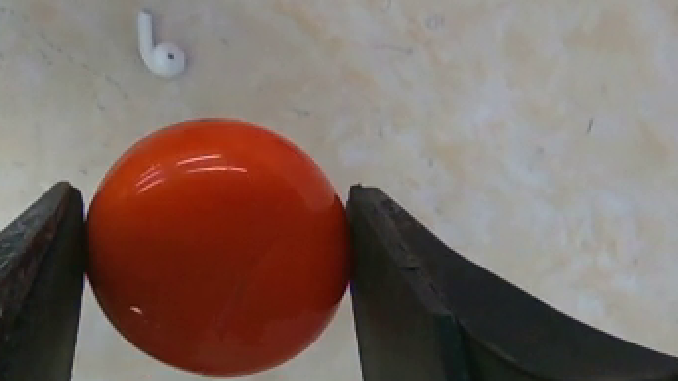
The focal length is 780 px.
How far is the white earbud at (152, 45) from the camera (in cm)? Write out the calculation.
Physical size ≈ 2.6 cm
Edges: (138, 28), (176, 74)
Apparent size = √((176 - 138)² + (74 - 28)²) = 60 px
Depth = focal length · physical size / apparent size = 780 · 2.6 / 60 = 33.8 cm
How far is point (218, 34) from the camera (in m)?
0.354
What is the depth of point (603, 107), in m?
0.376
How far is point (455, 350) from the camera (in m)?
0.080
